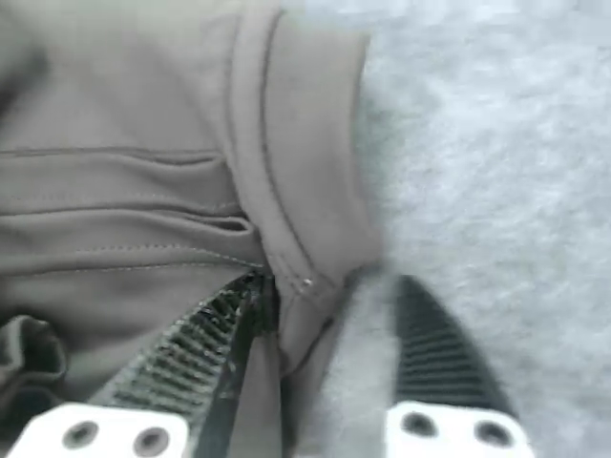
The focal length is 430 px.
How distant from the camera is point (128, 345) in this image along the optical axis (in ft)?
0.422

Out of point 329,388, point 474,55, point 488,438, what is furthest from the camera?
point 329,388

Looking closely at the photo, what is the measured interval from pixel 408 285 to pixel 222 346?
50mm

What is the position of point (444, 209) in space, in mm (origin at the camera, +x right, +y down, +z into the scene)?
(36, -3, 110)

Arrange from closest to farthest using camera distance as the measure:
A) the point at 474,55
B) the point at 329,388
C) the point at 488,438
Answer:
1. the point at 488,438
2. the point at 474,55
3. the point at 329,388

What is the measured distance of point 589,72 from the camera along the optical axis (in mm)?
98

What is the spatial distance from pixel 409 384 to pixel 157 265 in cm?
7.4

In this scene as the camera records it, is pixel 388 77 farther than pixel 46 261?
No

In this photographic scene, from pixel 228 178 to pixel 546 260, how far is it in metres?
0.083

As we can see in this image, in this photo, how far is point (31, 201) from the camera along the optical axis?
0.122 m

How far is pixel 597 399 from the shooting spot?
0.114 meters

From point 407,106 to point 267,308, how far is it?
0.064 meters

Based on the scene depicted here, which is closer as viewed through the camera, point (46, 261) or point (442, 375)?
point (442, 375)

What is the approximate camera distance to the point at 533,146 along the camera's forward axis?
10.3cm

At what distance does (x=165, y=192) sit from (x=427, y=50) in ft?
0.248

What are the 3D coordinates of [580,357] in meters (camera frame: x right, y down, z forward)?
(0.073, 0.035, 0.112)

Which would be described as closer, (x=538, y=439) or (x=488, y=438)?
(x=488, y=438)

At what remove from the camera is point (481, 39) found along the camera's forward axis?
100 mm

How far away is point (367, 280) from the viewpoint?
11.5 cm

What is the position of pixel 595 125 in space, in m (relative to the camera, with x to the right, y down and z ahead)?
(0.068, -0.022, 0.100)

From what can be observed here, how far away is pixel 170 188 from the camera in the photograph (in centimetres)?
11.8

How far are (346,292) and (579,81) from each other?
74 millimetres

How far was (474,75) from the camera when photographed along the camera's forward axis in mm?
102
